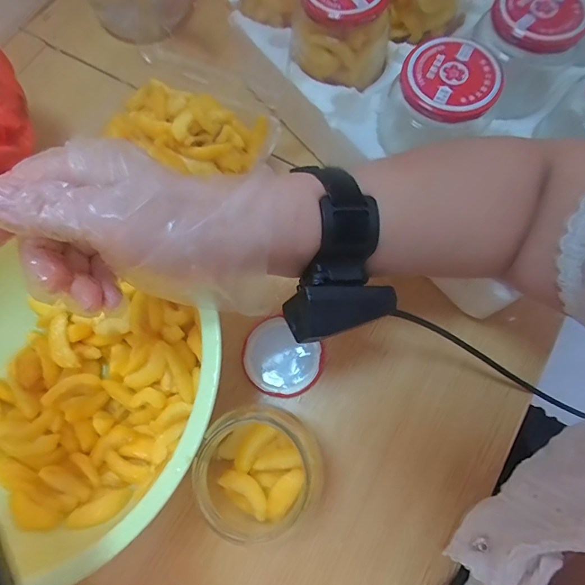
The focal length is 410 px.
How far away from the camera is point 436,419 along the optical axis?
0.353m

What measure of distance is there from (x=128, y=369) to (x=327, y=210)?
211 mm

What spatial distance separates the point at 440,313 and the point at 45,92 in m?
0.511

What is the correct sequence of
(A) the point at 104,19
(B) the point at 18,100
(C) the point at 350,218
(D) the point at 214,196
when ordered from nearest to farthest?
(D) the point at 214,196
(C) the point at 350,218
(B) the point at 18,100
(A) the point at 104,19

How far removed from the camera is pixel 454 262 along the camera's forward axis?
289mm

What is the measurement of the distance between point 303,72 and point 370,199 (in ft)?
0.657

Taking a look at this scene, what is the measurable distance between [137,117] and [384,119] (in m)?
0.226

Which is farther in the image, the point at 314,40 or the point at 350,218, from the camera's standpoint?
the point at 314,40

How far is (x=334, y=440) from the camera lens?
35.5 cm

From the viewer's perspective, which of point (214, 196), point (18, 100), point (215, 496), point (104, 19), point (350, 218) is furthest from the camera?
point (104, 19)

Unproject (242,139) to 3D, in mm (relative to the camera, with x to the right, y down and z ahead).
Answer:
(-47, -144, 386)

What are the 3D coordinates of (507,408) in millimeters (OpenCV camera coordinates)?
(179, 97, 342)

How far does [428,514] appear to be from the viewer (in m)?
0.332

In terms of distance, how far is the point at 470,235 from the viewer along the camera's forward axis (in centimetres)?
27.9

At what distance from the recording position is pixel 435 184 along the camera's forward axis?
0.271 m

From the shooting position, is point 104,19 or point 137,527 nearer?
point 137,527

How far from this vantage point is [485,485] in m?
0.335

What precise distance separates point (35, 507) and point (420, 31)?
1.699ft

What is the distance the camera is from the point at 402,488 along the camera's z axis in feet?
1.121

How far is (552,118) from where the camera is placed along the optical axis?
0.353 meters

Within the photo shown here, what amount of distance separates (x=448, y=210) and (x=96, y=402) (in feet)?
1.027

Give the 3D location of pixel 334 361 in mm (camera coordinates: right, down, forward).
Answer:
(37, 61, 362)
